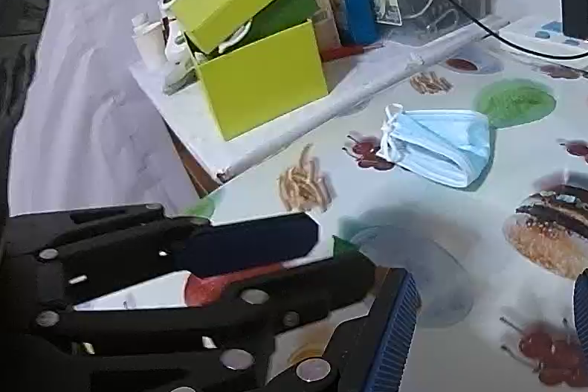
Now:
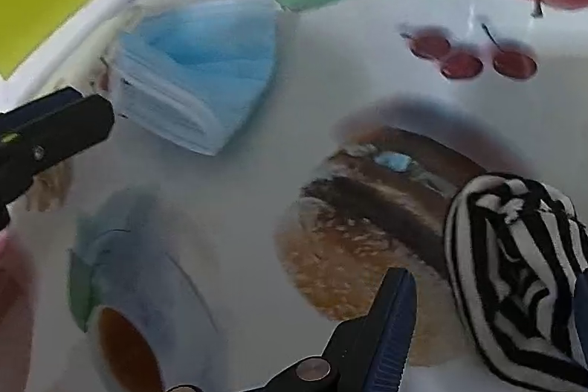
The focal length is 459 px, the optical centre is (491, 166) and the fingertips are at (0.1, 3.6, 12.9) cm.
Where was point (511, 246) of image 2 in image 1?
out of view
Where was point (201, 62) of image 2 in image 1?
[457, 139]
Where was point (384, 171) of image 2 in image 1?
[561, 202]
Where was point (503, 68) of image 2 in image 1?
out of view
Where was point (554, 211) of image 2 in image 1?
out of view
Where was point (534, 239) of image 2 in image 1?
out of view
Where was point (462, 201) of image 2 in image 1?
out of view
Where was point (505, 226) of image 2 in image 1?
out of view
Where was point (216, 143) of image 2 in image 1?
[467, 183]
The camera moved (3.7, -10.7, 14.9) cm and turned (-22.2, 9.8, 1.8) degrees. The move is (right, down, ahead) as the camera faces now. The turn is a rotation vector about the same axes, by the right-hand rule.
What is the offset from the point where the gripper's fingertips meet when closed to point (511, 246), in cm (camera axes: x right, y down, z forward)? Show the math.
Same point in image 1: out of view, so can't triangulate
Depth ≈ 13.3 cm
Right of the camera = (x − centre x) × depth / focal length = (511 − 491) × 13.3 / 459 = 0.6 cm
Down from the camera = (y − centre y) × depth / focal length = (246 − 166) × 13.3 / 459 = 2.3 cm
Offset = (right, down, depth) − fingertips = (0.6, 2.3, 13.3) − (0.1, 3.6, 12.9) = (0.5, -1.3, 0.4) cm
Is that point where the fingertips would close? maybe
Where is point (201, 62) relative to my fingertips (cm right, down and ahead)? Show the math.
Same point in image 1: (457, 139)
Lens distortion: too large to triangulate
Depth ≈ 17.4 cm
Right of the camera ≈ -13.1 cm
Down from the camera ≈ -4.7 cm
Offset = (right, down, depth) − fingertips = (-13.1, -4.7, 17.4) − (0.1, 3.6, 12.9) = (-13.2, -8.3, 4.5) cm
Is that point where the fingertips would close? no
